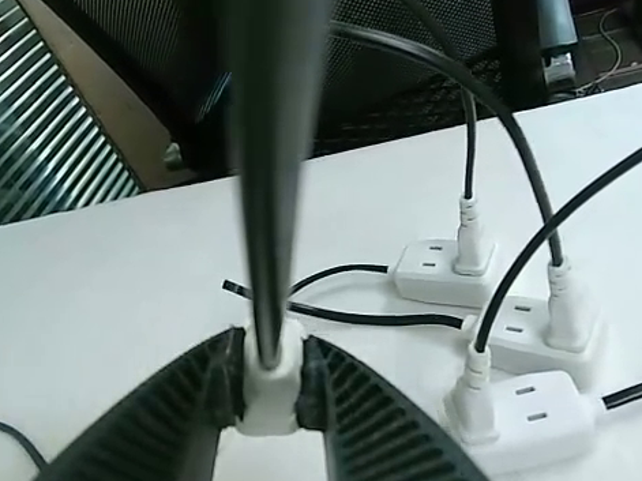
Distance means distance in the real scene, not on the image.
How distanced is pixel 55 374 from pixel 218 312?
0.110 meters

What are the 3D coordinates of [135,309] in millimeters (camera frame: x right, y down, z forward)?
(-121, 45, 396)

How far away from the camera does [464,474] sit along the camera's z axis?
0.089 m

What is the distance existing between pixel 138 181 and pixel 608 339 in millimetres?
1214

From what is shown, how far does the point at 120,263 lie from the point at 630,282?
330 millimetres

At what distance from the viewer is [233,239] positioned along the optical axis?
16.60 inches

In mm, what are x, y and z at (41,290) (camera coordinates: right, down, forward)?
(-210, 38, 455)

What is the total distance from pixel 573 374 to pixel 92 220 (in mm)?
404

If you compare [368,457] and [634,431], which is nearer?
[368,457]

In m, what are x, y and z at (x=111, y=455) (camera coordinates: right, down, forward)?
(-0.031, 0.032, 0.089)

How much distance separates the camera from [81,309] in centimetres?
41.7

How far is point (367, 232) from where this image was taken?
1.239 feet

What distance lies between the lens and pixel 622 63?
165.2cm

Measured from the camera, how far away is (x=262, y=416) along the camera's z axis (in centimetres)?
12.5

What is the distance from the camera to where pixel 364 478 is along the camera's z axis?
3.49 inches

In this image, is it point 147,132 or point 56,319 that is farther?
point 147,132

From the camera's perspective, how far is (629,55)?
167.1 centimetres

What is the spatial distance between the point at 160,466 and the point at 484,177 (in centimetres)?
32.5

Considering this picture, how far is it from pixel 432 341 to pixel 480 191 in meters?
0.116

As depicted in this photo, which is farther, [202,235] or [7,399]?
[202,235]

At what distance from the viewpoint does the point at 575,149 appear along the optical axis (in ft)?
1.228

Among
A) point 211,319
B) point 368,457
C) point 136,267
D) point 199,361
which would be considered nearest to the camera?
point 368,457

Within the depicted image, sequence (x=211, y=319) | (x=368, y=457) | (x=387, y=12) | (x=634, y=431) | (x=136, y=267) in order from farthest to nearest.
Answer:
1. (x=387, y=12)
2. (x=136, y=267)
3. (x=211, y=319)
4. (x=634, y=431)
5. (x=368, y=457)
